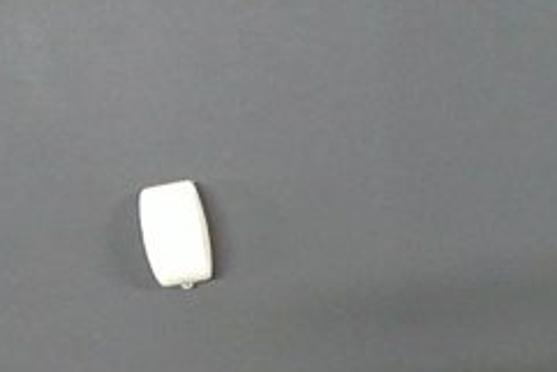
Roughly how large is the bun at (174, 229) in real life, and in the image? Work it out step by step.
Actual size ≈ 6.5 cm
Edges: (166, 182), (185, 287)
Size in the image = √((185 − 166)² + (287 − 182)²) = 107 px
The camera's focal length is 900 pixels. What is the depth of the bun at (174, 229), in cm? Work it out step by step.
Distance = focal length × actual size ÷ size in the image = 900 × 6.5 ÷ 107 = 54.7 cm
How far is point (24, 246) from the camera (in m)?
0.568
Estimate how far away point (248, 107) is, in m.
0.550
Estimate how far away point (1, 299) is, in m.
0.574
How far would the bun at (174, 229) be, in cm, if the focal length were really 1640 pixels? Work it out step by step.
Distance = focal length × actual size ÷ size in the image = 1640 × 6.5 ÷ 107 = 99.6 cm
